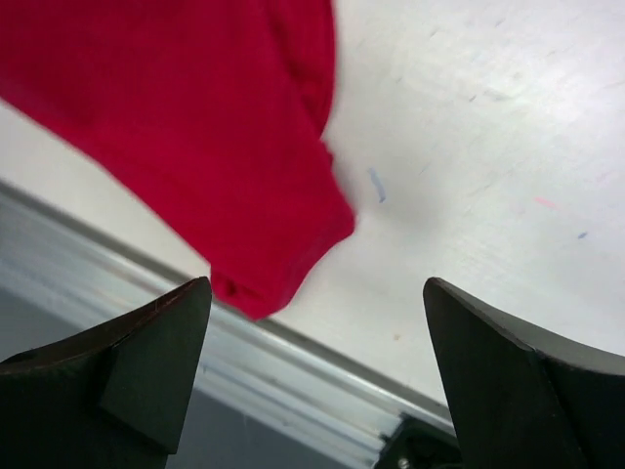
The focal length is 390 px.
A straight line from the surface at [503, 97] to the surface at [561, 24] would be 5 centimetres long.
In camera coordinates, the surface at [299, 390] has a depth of 32 centimetres.
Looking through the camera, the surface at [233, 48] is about 23 centimetres away.
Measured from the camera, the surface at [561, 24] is 21 centimetres away.
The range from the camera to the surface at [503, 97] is 23 centimetres.
